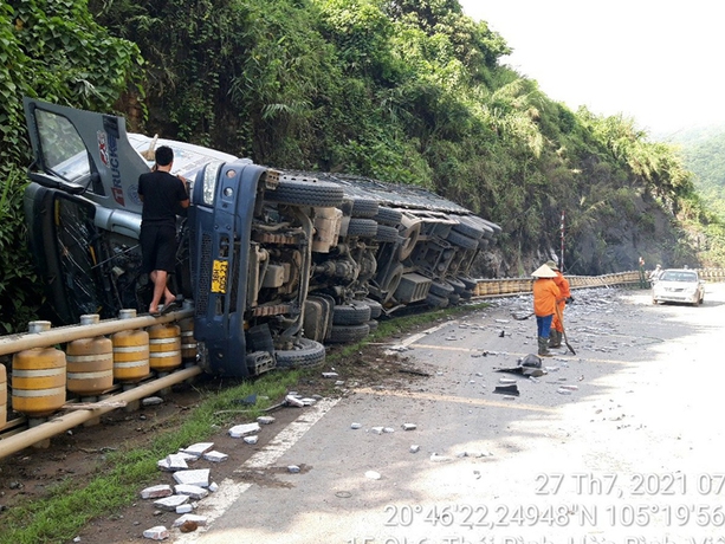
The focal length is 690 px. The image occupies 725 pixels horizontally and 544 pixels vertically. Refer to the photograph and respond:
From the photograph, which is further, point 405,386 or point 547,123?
point 547,123

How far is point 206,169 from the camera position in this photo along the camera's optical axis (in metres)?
6.26

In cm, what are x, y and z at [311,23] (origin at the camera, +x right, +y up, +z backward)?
(-171, 837, -2338)

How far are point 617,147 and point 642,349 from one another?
34.7m

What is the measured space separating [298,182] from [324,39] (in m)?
18.4

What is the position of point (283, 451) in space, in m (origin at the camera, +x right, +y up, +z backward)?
(-0.56, -1.26, -4.87)

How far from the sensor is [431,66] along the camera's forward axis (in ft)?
92.7

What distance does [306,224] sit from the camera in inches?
292

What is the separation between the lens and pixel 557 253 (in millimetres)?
34317

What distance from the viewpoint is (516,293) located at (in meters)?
22.5

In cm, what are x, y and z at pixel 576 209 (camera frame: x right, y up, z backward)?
(1121, 325, -3627)

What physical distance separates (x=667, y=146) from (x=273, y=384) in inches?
1763

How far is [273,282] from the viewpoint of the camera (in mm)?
6860

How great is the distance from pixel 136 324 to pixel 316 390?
2.02 m

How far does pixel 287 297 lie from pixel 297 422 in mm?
2061

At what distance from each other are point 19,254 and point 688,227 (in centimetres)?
4750

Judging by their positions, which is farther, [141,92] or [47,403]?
[141,92]

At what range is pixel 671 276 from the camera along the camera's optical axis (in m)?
22.8

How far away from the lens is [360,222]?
9.61m

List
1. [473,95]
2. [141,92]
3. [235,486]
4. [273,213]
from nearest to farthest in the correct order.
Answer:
1. [235,486]
2. [273,213]
3. [141,92]
4. [473,95]

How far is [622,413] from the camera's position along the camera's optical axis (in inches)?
246

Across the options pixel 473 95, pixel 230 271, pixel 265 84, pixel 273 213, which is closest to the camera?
pixel 230 271

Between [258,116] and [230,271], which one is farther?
[258,116]
